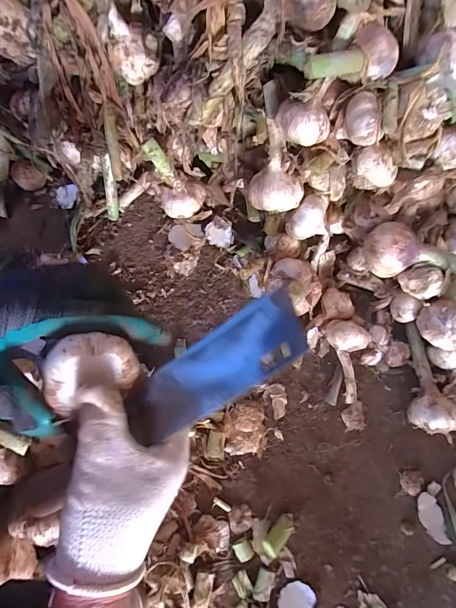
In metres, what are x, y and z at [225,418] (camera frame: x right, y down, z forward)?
(-0.003, 0.146, 0.429)

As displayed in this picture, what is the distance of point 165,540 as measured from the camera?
383 millimetres

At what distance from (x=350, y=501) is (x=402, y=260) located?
0.996 feet

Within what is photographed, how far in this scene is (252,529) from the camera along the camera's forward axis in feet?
1.330

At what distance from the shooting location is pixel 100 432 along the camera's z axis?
192 millimetres

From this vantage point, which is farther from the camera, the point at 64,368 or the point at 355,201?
the point at 355,201

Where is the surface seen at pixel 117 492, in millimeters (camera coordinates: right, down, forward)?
(-61, 105, 187)

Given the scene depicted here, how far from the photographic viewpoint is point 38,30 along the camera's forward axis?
1.045 ft

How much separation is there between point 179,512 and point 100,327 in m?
0.297

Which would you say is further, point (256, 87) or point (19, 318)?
point (256, 87)

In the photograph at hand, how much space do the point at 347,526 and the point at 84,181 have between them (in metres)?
0.596

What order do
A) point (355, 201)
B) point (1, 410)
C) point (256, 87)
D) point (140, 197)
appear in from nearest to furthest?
point (1, 410) < point (256, 87) < point (355, 201) < point (140, 197)

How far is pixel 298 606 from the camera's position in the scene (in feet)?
1.259

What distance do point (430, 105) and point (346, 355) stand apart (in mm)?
286

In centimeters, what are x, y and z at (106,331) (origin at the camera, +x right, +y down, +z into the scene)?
(-8.2, 1.9, 22.5)

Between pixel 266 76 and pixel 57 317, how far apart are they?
35.0 cm

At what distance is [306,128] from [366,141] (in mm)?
65

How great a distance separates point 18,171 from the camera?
474mm

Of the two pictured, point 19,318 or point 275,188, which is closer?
point 19,318

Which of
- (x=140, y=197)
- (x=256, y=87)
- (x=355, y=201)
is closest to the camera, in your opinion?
(x=256, y=87)

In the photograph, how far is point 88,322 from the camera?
0.719 ft

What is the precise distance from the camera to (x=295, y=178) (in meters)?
0.408

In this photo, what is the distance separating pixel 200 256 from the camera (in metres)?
0.495
